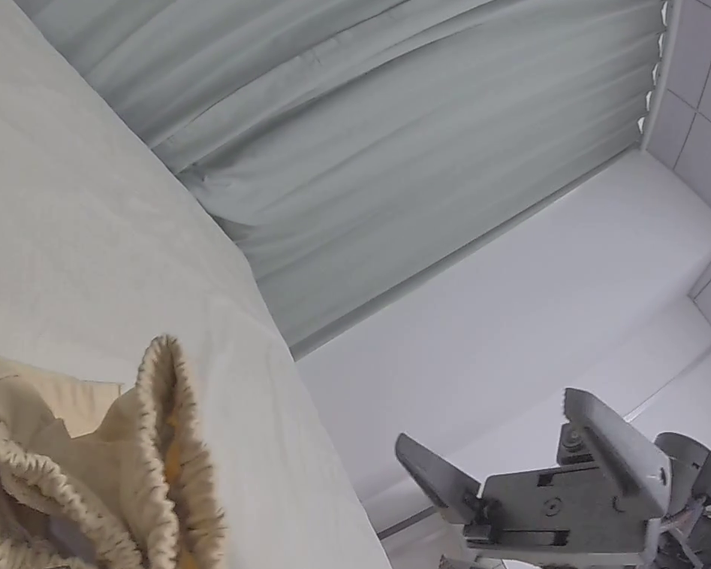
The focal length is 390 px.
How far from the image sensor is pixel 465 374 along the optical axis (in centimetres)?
211.3

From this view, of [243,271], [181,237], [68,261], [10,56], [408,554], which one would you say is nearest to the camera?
[68,261]

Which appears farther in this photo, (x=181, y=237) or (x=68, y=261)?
(x=181, y=237)

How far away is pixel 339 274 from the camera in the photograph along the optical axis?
1.874 m

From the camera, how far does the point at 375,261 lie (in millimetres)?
1927

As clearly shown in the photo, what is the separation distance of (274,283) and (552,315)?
1522 mm

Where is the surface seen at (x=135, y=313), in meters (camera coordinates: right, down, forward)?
(-0.222, 0.022, 0.358)

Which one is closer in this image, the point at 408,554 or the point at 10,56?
the point at 10,56

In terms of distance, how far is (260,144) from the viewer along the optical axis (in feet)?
4.201

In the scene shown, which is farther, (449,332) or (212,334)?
(449,332)

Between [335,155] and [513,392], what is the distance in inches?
59.72

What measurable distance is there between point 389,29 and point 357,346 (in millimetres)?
1524

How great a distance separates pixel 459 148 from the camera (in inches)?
66.71

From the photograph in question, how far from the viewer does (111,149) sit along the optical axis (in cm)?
64.8

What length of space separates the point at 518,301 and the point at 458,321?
1.177ft

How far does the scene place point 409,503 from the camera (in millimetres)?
2118

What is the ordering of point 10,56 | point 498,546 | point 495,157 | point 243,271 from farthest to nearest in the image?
point 495,157 > point 243,271 > point 10,56 > point 498,546

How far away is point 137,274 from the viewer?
0.425 m

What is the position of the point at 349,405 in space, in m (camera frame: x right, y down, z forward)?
(-0.018, 0.653, 2.095)

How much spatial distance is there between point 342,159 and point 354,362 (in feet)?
3.714

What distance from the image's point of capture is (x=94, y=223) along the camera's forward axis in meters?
0.390

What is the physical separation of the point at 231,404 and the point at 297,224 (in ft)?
3.807

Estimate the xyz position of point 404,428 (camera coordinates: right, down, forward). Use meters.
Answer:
(0.286, 0.754, 2.048)
